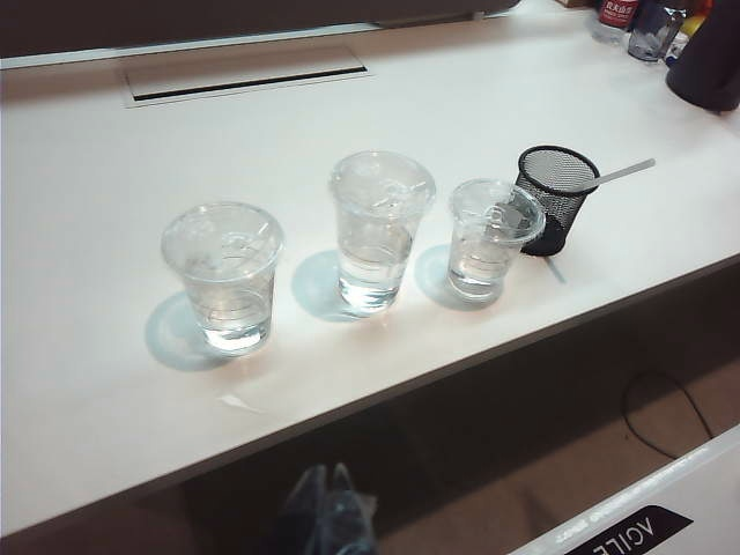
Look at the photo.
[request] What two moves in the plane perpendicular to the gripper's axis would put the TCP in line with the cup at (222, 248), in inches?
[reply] left 4.8 in; down 4.2 in
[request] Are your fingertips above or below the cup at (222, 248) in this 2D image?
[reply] below
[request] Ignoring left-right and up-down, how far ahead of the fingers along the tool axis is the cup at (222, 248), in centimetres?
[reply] 32.1 cm
